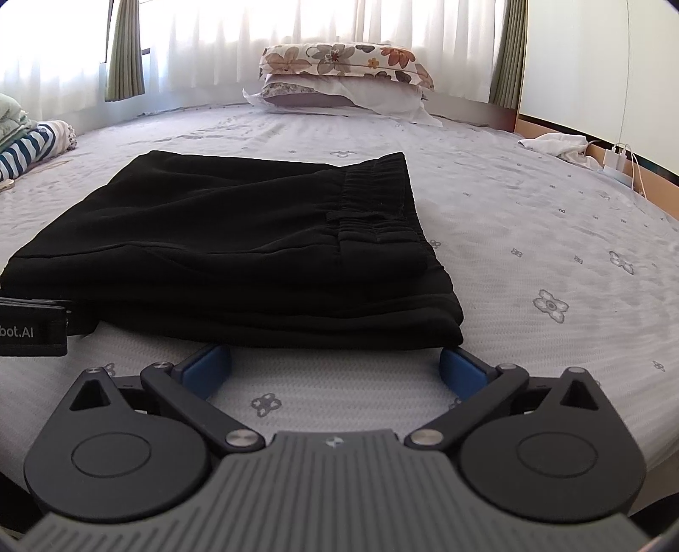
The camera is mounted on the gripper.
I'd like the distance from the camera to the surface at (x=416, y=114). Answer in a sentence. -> That's 119 cm.
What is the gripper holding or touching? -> The gripper's open fingers don't appear to be gripping anything, though their blue tips are right at the edge of the folded black garment.
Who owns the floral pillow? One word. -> Unknown
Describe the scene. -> A folded black garment lies on a bed covered with a white sheet with small grey flowers, in front of an open gripper. Stacked pillows, the top one with a floral print, are at the far end near windows with sheer white curtains. A striped cloth is on the left, and a white cloth and a white power adapter or strip with cables are on the right.
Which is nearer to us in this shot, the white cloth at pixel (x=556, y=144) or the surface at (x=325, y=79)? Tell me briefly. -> Going with the white cloth at pixel (x=556, y=144).
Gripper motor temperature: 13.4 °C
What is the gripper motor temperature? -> The gripper motor temperature is 13.4 °C.
